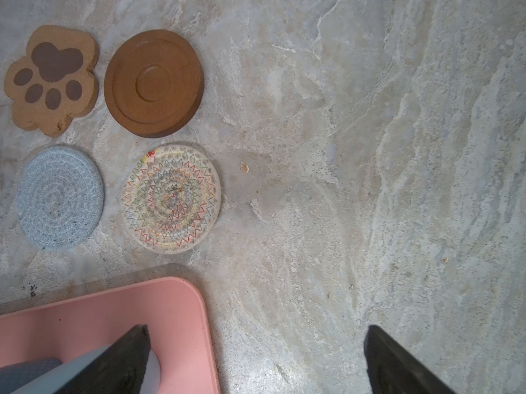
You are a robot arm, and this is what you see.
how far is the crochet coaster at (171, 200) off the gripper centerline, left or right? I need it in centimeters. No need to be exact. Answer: 8 cm to the left.
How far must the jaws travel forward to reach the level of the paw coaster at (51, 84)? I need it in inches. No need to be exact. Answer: 9 in.
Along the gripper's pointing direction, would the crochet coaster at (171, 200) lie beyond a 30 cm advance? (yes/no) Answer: No.
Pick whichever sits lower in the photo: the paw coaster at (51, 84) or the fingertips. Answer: The fingertips.
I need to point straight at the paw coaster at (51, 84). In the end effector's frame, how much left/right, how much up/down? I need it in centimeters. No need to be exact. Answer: 23 cm to the left, then 10 cm up.
